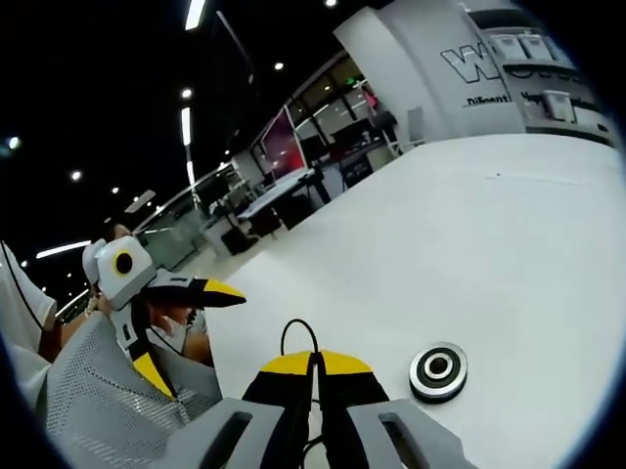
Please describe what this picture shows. A wrist-level view shows yellow-tipped gripper fingers over a white table in an office-like room, with a second gripper at the left and desks and shelves in the background.
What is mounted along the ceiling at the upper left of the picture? Lights
is the spot at pixel (x=477, y=204) closer than 0.4 m to the camera yes
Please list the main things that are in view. Two grippers, a white table, a round black-and-silver object, desks, shelves, ceiling lights
